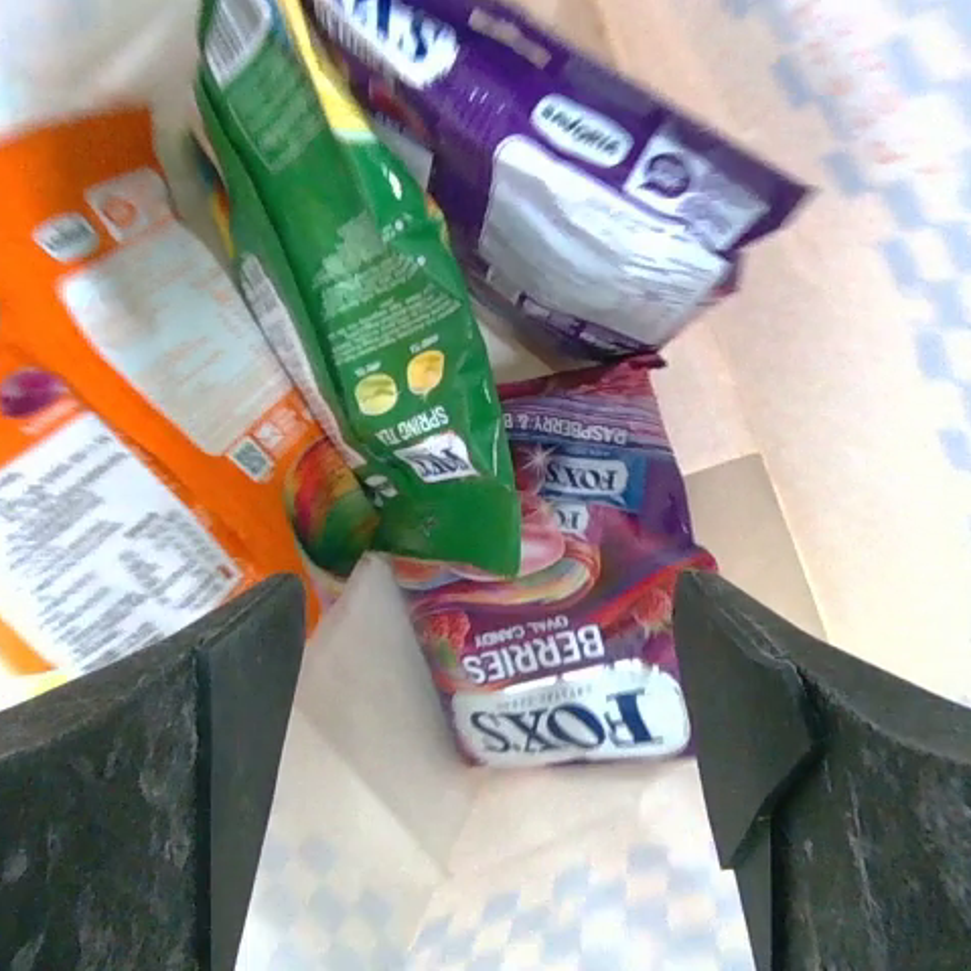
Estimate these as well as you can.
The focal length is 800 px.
If I drag the purple wrapper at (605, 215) straight toward the orange packet at (100, 455), which way does it move in the image, right or left?
Answer: left
If the purple wrapper drifted to the right in the image and the orange packet at (100, 455) didn't move, would the two get closer horizontally?
Answer: no
